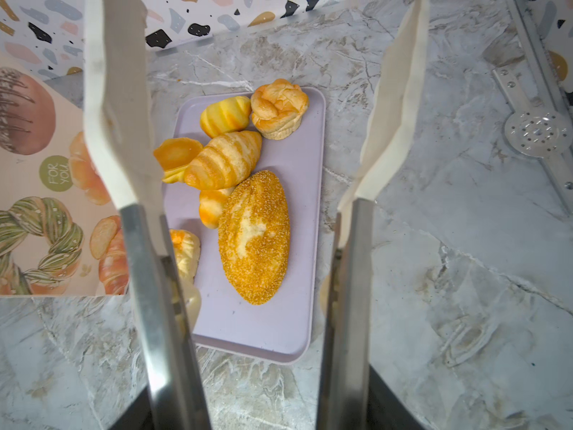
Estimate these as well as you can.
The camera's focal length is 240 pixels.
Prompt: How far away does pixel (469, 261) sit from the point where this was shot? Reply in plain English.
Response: Approximately 30.5 cm.

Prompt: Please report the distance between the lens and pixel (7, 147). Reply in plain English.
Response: Maybe 20.3 cm.

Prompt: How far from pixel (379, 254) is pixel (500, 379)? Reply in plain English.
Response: My estimate is 16.0 cm.

